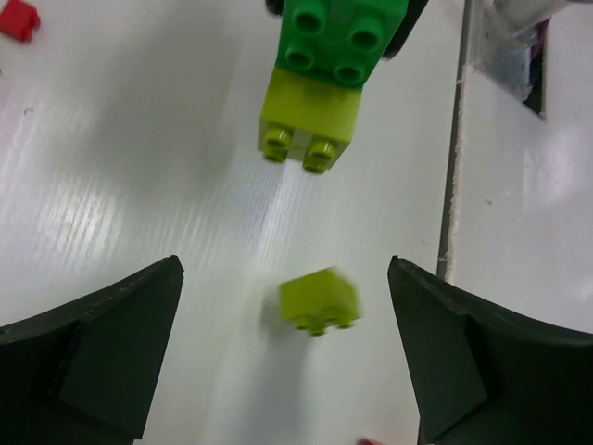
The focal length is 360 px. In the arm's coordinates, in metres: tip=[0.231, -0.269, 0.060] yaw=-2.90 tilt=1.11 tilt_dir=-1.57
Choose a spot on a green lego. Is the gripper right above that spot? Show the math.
Green lego: pixel (318, 300)
Spot straight below the gripper: (239, 274)
Gap right in the picture ≈ 0.028 m
Gap up in the picture ≈ -0.014 m
Picture right, in the arm's axes = (cos(yaw), sin(yaw)) = (cos(-2.90), sin(-2.90)) = (-0.971, -0.239)
Picture up, in the arm's axes = (-sin(yaw), cos(yaw)) = (0.239, -0.971)
Move = gap right · picture right + gap up · picture up = 0.028 · (-0.971, -0.239) + (-0.014) · (0.239, -0.971) = (-0.031, 0.007) m
New position = tip + move = (0.231, -0.269) + (-0.031, 0.007) = (0.200, -0.262) m
Distance to move = √((-0.031)² + 0.007²) = 0.032 m
Lined up (within 0.02 m)? 0.032 ≥ 0.02, so no
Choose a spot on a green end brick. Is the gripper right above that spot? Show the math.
Green end brick: pixel (334, 41)
Spot straight below the gripper: (239, 274)
Gap right in the picture ≈ -0.011 m, after correcting for the viewing angle (in raw pixels, the point is right of the landing spot)
Gap up in the picture ≈ 0.060 m
Picture right, in the arm's axes = (cos(yaw), sin(yaw)) = (cos(-2.90), sin(-2.90)) = (-0.971, -0.239)
Picture up, in the arm's axes = (-sin(yaw), cos(yaw)) = (0.239, -0.971)
Move = gap right · picture right + gap up · picture up = -0.011 · (-0.971, -0.239) + 0.060 · (0.239, -0.971) = (0.025, -0.056) m
New position = tip + move = (0.231, -0.269) + (0.025, -0.056) = (0.256, -0.325) m
Distance to move = √(0.025² + (-0.056)²) = 0.061 m
Lined up (within 0.02 m)? 0.061 ≥ 0.02, so no
